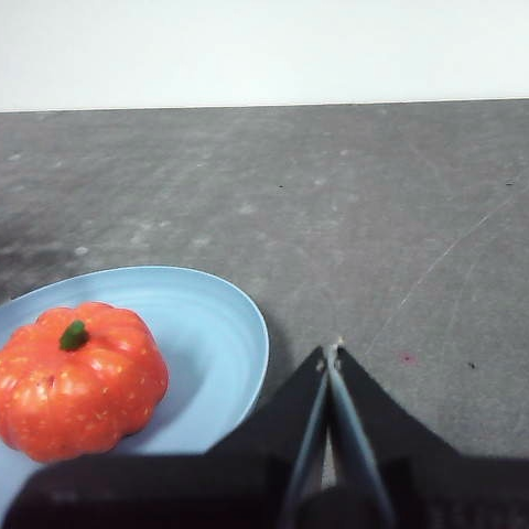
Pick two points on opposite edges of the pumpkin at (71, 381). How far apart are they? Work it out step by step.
Physical size ≈ 7.6 cm
Edges: (33, 323), (115, 446)
Size in the image = √((115 − 33)² + (446 − 323)²) = 148 px
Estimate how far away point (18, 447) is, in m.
0.226
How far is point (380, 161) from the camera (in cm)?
54.7
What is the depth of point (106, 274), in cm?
34.7
